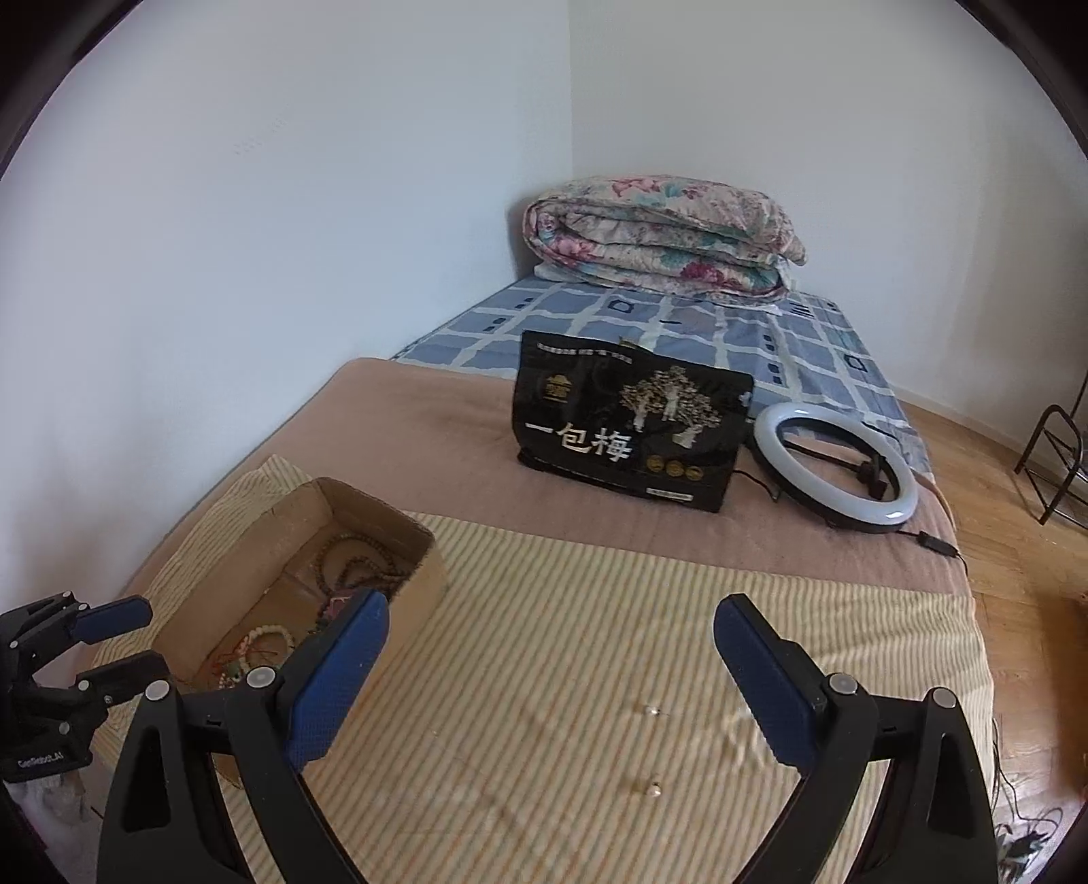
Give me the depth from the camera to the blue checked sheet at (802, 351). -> Approx. 30.5in
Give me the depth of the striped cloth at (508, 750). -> Approx. 9.6in
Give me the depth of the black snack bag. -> Approx. 15.7in
